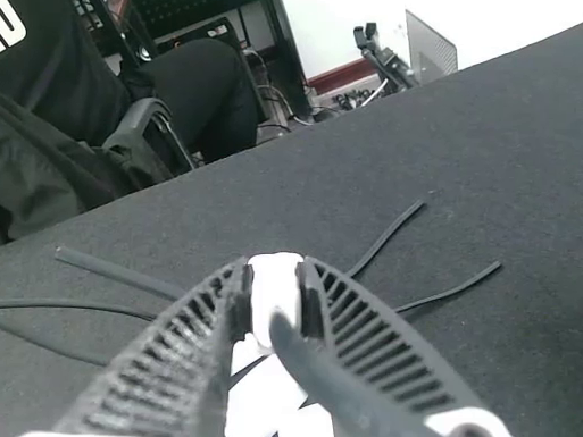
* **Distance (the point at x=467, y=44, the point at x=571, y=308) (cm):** 82.9
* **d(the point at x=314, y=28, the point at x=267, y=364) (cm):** 131.8
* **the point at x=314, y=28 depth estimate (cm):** 144.6
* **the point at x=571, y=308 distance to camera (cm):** 26.6
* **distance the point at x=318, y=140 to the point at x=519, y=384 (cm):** 25.2
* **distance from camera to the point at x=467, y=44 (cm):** 97.6
